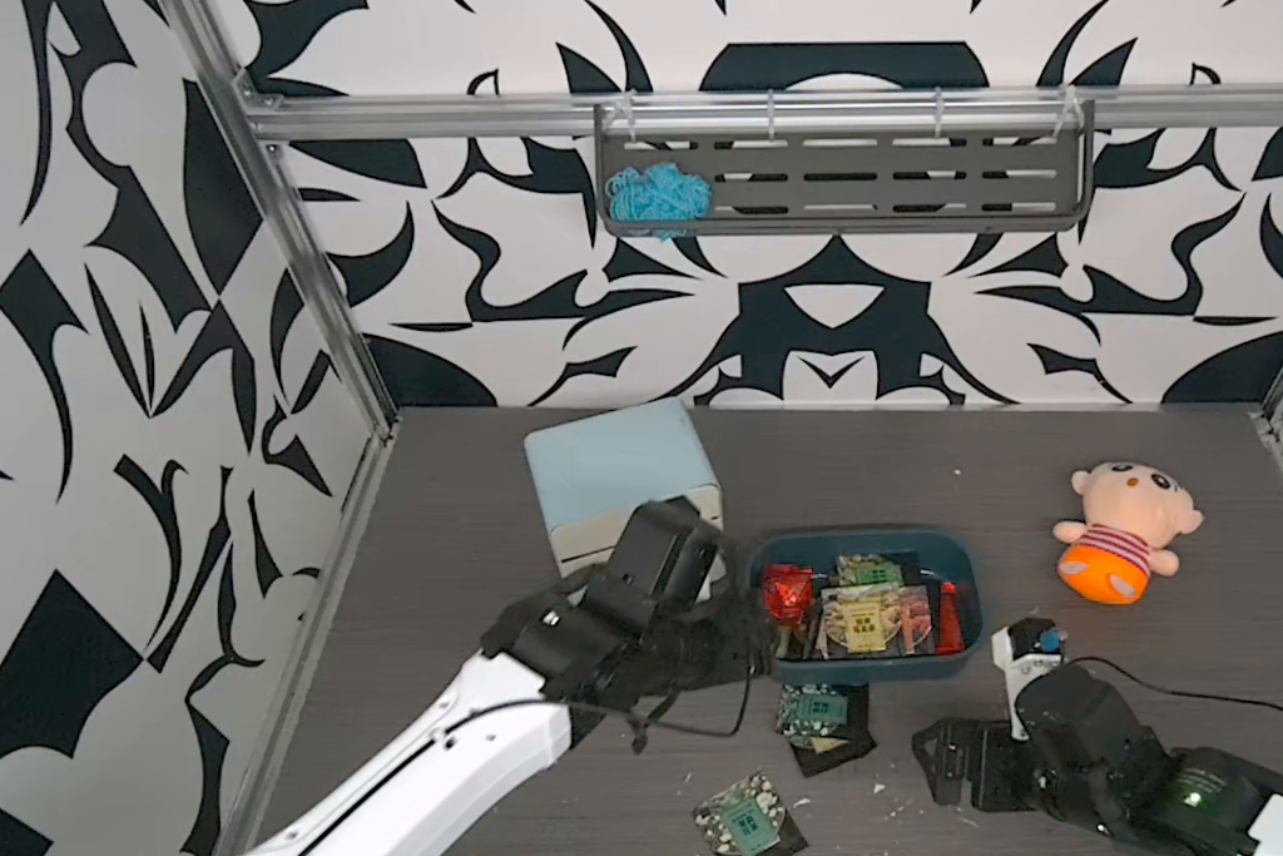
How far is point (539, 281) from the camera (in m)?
1.118
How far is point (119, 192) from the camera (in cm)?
79.2
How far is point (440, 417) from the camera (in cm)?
124.6
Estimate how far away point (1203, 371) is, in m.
1.221
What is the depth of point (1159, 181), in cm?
102.0
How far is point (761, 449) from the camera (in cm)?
124.2
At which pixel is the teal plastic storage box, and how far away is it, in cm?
(831, 602), 97.5 cm
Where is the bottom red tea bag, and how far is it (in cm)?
(949, 642), 98.8 cm
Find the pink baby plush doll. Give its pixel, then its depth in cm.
(1134, 513), 102.5 cm
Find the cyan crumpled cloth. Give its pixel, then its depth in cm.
(657, 198), 92.1 cm
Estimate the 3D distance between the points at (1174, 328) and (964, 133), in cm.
40.8
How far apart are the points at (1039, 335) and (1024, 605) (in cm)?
35.2
